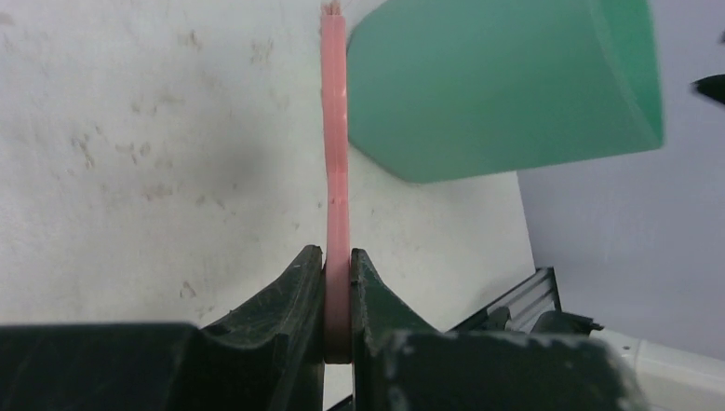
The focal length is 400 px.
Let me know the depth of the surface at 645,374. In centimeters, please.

~42.0 cm

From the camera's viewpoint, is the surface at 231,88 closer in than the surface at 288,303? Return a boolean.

false

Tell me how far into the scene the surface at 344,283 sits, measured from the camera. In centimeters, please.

~11.9 cm

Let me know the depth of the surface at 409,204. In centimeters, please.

~51.4 cm

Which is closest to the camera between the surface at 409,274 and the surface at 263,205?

the surface at 263,205

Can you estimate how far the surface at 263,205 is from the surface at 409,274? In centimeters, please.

~21.4 cm

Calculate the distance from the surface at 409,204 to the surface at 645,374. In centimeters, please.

~30.9 cm

